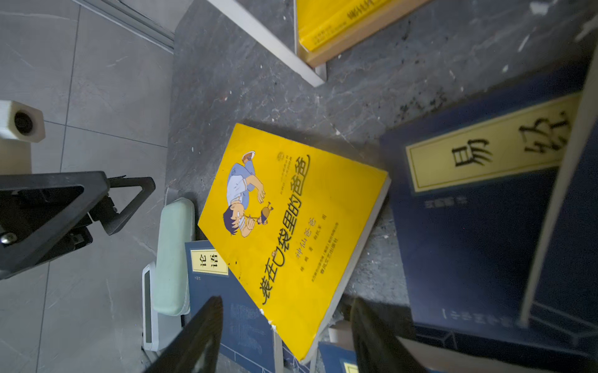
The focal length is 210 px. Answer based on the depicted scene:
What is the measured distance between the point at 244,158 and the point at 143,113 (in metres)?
0.465

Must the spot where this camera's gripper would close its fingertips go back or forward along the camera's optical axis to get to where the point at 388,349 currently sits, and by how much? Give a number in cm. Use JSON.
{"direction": "back", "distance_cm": 2.6}

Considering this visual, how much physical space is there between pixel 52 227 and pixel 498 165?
0.287 m

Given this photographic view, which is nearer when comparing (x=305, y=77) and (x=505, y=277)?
(x=505, y=277)

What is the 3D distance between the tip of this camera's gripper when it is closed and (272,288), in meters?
0.095

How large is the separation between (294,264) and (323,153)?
0.298ft

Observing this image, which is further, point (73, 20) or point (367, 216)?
point (73, 20)

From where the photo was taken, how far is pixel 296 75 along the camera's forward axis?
9.22 inches

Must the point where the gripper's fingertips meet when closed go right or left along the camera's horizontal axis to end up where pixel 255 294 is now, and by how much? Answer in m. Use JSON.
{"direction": "left", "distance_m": 0.027}

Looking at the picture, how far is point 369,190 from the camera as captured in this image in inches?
5.70

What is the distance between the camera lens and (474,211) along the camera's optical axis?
117 mm

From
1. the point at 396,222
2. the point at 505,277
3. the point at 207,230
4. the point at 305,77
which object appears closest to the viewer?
the point at 505,277

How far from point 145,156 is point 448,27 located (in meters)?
0.630

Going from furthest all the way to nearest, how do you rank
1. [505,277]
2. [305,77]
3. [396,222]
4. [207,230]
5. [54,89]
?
[54,89], [207,230], [305,77], [396,222], [505,277]

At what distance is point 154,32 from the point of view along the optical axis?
56.2 centimetres

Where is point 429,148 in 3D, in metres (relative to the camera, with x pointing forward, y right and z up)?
(0.134, 0.092, 0.023)

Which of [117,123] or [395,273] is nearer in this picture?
[395,273]

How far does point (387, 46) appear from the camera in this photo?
0.167m

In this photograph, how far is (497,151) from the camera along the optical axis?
0.113 meters

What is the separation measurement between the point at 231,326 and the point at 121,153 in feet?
1.611

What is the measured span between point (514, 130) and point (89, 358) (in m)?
0.747

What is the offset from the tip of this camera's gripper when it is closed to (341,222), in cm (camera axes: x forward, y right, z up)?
(5.9, 4.2, 2.6)

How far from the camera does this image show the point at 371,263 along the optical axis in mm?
163

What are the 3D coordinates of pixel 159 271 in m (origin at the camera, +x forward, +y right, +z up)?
(0.341, -0.205, -0.129)

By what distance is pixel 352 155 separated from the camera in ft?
0.594

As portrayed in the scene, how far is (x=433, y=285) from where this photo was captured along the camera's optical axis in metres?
0.128

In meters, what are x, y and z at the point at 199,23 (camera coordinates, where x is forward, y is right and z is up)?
(0.435, -0.178, 0.318)
